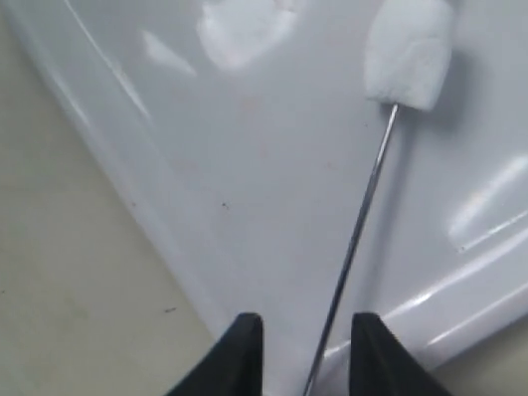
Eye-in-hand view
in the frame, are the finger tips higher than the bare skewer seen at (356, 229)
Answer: No.
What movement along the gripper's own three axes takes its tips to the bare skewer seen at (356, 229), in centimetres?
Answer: 1.5 centimeters right, 1.8 centimeters up and 3.4 centimeters forward in the gripper frame.
